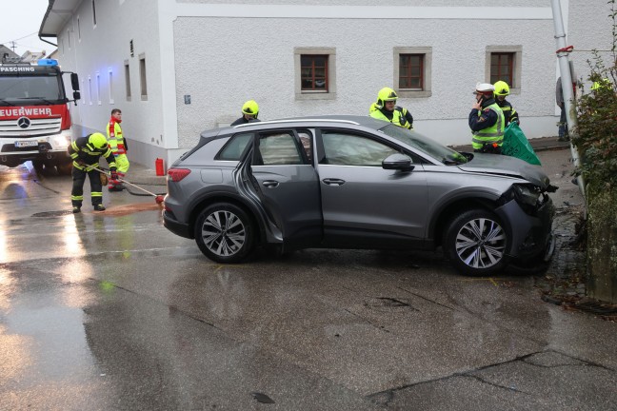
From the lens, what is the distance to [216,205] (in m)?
7.50

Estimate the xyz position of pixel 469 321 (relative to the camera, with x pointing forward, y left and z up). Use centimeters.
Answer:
(551, -127, -91)

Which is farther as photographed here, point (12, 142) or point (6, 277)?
point (12, 142)

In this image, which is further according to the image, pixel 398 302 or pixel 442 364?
pixel 398 302

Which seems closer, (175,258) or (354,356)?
(354,356)

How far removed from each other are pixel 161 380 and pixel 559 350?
8.88ft

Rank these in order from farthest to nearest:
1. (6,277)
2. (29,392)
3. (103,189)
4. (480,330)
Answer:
(103,189), (6,277), (480,330), (29,392)

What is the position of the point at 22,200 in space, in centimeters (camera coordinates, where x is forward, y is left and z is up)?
(1401, 574, 11)

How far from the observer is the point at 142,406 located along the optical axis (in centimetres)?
407

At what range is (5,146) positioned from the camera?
17594 mm

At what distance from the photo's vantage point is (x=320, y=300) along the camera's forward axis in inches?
243

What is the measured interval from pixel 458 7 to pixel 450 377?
1627 cm

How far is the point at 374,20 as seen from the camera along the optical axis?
60.5ft

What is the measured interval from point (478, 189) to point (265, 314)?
2338mm

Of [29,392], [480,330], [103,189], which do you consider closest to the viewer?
[29,392]

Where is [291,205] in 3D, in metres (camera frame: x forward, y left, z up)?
(7.16, 0.17, 0.00)

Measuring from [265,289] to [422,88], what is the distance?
1391 cm

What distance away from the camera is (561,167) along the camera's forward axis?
1515cm

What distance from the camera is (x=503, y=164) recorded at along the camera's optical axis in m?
6.98

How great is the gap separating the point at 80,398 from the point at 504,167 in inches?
174

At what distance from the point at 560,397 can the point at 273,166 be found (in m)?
4.03

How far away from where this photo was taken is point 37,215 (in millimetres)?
11812

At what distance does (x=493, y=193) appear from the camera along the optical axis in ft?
21.3
